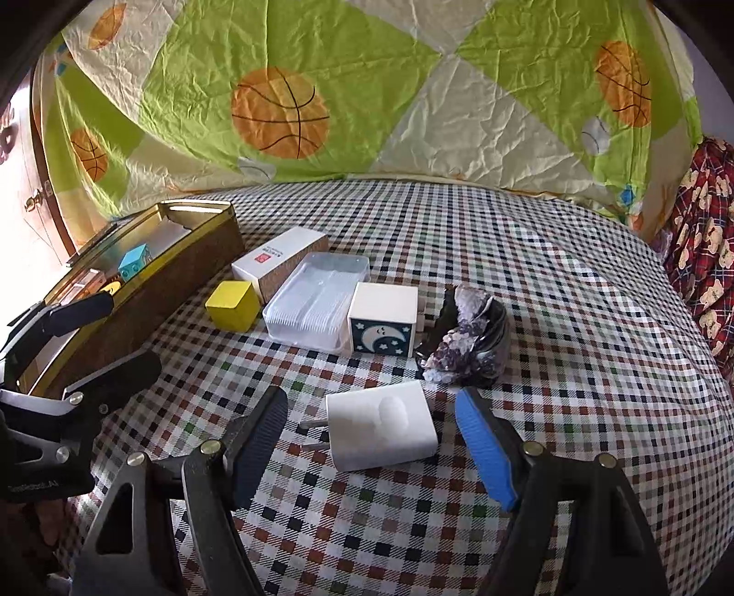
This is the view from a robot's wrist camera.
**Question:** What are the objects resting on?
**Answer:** They are resting on a checkered cloth.

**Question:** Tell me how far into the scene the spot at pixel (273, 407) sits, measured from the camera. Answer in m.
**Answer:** 0.096

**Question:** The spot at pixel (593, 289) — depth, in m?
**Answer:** 0.214

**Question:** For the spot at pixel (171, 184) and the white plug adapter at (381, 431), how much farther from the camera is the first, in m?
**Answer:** 0.301

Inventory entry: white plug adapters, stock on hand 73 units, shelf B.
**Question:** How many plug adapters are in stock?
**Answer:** There are 73 units in stock.

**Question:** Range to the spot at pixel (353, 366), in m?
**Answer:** 0.167

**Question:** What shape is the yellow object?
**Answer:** A small cube.

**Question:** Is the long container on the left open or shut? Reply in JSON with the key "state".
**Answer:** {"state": "open"}

